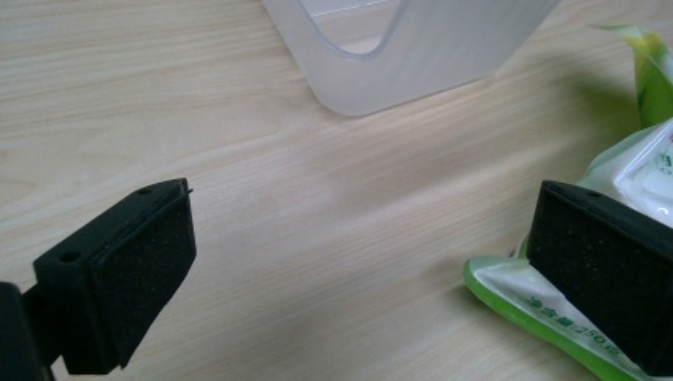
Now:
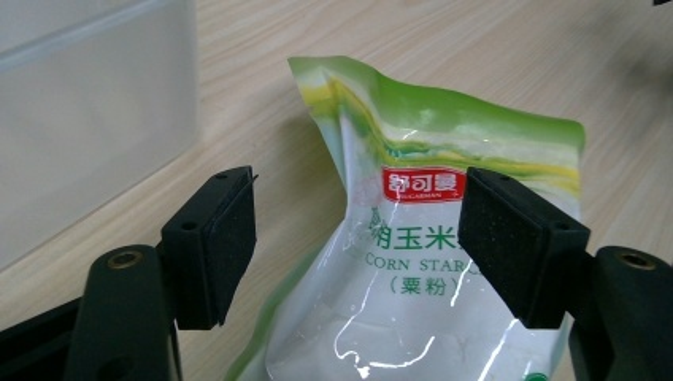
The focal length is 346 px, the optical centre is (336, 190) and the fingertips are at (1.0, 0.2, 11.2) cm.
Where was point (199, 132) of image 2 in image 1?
[497, 67]
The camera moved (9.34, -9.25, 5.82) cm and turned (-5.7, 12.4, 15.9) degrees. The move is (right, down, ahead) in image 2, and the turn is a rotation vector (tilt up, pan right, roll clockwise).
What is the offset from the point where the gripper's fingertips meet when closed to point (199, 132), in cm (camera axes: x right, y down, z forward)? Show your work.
Match in image 1: (497, 67)
Lens distortion: small
Without the rotation = (497, 67) rotated by (5.7, -12.4, -15.9) degrees = (376, 7)
Disparity in x = 376 - 199 = 177 px
Pixels from centre = 376 - 336 = 40 px
Depth = (focal length * move right - pixels from centre * move ahead) / disparity = (346 * 9.34 - 40 * 5.82) / 177 = (3231.64 - 232.8) / 177 = 2998.84 / 177 = 16.9 cm
Right of the camera = (x - centre x) * depth / focal length = (199 - 336) * 16.9 / 346 = -6.7 cm
Down from the camera = (y - centre y) * depth / focal length = (132 - 190) * 16.9 / 346 = -2.8 cm
From the fingertips = (right, down, depth) - fingertips = (-6.7, -2.8, 16.9) - (1.0, 0.2, 11.2) = (-7.7, -3.0, 5.7) cm
Would closing now pinch that exact spot? no
